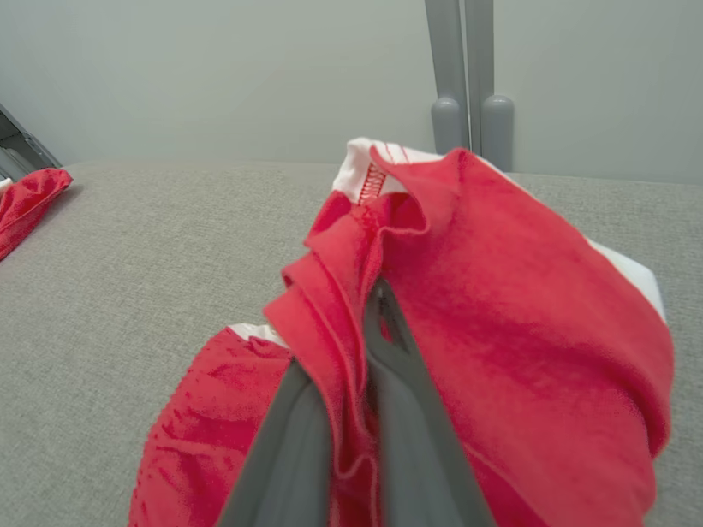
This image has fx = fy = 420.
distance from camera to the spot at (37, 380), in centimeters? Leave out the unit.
25.7

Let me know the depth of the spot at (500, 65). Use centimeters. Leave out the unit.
51.2

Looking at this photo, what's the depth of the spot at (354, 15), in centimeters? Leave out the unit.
52.3

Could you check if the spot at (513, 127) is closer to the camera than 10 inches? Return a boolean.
false

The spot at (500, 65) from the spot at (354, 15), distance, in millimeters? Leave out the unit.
192

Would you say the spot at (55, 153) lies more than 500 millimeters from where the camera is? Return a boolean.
true

